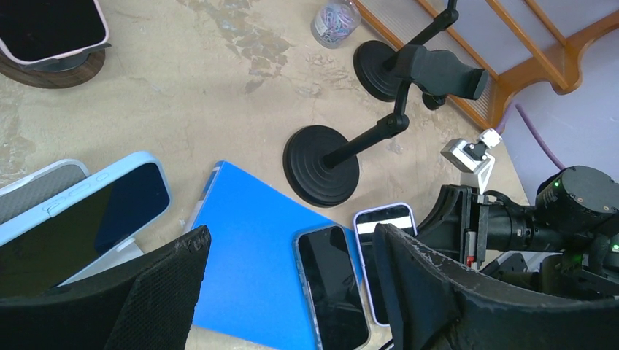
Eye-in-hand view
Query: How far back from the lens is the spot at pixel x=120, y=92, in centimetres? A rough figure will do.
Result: 32
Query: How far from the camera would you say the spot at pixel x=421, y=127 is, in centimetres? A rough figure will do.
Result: 57
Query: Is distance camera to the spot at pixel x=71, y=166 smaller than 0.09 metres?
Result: no
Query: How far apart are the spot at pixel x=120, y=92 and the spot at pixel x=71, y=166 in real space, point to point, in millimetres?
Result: 170
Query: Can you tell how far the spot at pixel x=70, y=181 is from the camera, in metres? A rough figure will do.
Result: 0.19
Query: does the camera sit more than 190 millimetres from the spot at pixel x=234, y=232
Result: yes
